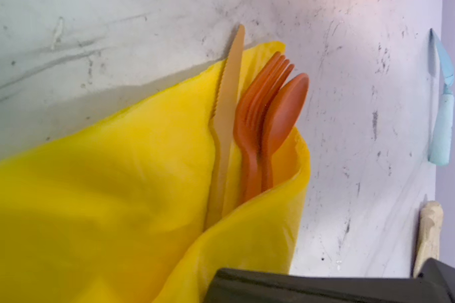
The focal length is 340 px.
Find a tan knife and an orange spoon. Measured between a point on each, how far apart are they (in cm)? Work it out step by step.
Tan knife: pixel (225, 107), depth ≈ 15.7 cm
Orange spoon: pixel (285, 109), depth ≈ 17.4 cm
Gap across the image ≈ 3.2 cm
Depth gap = 17.4 - 15.7 = 1.7 cm
Distance = sqrt(gap across the image^2 + depth gap^2) = sqrt(3.2^2 + 1.7^2) = 3.6 cm
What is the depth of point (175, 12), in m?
0.140
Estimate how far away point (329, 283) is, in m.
0.119
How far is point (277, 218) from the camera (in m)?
0.153
